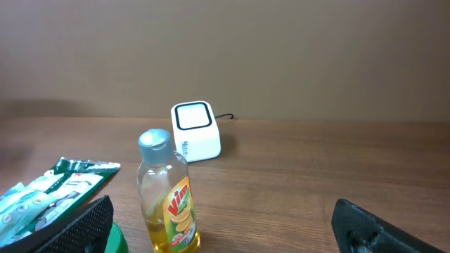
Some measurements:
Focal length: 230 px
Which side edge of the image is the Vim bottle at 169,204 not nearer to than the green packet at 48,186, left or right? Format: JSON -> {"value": "left"}
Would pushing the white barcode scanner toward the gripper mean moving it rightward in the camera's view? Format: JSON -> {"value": "yes"}
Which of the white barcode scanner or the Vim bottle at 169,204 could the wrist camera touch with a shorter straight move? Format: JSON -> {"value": "the Vim bottle"}
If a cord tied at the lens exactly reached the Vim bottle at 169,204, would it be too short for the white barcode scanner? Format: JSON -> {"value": "yes"}
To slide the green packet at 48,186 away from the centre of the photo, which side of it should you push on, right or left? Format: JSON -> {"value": "right"}
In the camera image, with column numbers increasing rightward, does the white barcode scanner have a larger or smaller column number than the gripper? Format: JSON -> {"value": "smaller"}
